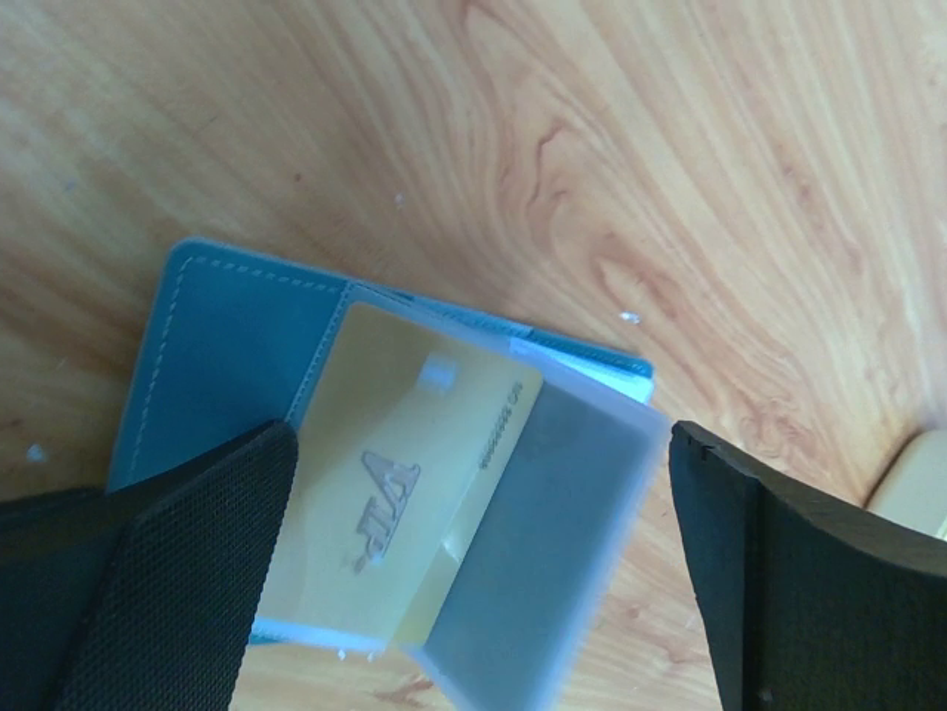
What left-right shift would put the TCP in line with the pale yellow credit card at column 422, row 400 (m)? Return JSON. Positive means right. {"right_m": -0.016}
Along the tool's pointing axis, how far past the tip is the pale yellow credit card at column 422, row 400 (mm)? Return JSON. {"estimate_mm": 16}
